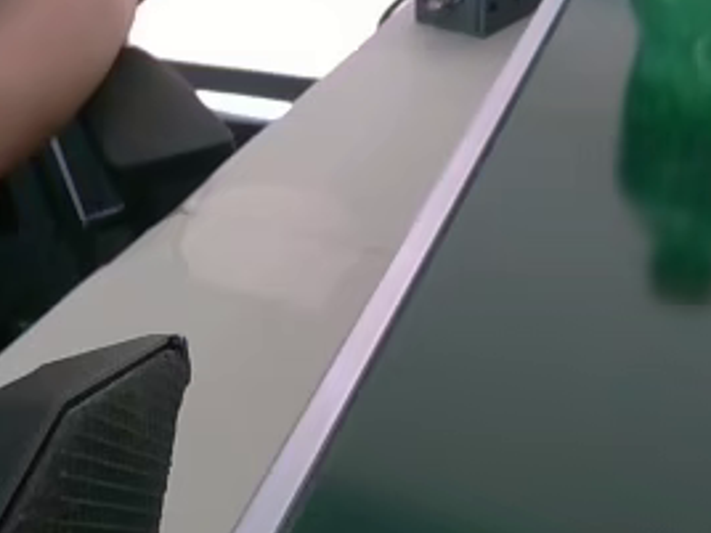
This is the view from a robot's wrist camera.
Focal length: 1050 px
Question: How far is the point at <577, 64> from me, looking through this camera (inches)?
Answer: About 10.4 in from the camera.

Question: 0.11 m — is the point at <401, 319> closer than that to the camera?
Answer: No.

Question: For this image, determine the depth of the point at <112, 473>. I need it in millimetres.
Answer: About 85 mm.

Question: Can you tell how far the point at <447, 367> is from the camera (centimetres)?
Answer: The point at <447, 367> sits about 16.3 cm away.

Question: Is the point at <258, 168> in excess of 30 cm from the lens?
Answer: Yes.

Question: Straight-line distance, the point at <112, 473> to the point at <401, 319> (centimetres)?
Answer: They're about 9.4 cm apart.

